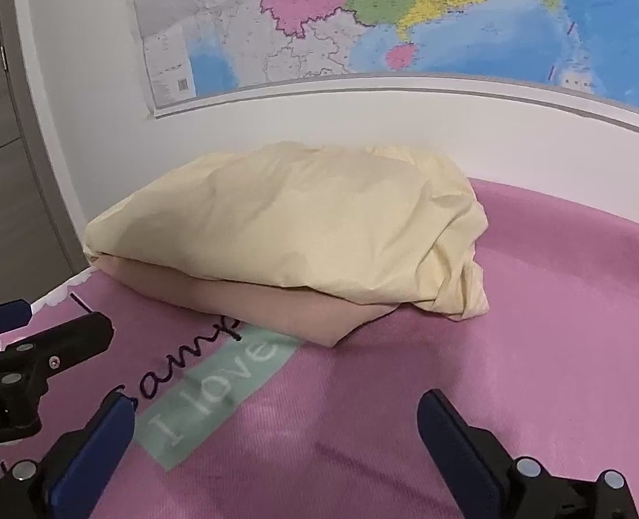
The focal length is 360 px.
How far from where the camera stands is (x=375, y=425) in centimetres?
16.9

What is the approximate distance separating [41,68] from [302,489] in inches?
56.29

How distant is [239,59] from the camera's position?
0.443 metres

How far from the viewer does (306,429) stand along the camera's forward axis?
17.2 cm

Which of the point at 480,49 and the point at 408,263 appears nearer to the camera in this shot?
the point at 408,263

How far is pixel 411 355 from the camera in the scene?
0.687ft

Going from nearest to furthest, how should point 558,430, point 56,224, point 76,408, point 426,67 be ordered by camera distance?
point 558,430
point 76,408
point 426,67
point 56,224

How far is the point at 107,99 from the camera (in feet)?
2.241

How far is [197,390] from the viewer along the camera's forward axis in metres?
0.199

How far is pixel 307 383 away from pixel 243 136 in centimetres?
42.8

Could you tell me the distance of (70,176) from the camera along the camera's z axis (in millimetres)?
1061

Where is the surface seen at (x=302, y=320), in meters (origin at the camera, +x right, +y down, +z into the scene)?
(-0.011, 0.039, 0.223)

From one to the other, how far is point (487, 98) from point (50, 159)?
4.435 feet

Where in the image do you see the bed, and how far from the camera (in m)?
(531, 356), 0.192 m

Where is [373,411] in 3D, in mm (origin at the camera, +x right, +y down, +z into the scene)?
(31, 81, 177)

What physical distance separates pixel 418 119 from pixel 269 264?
0.252 meters

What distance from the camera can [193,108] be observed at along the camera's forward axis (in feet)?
1.786

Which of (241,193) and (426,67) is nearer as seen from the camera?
(241,193)
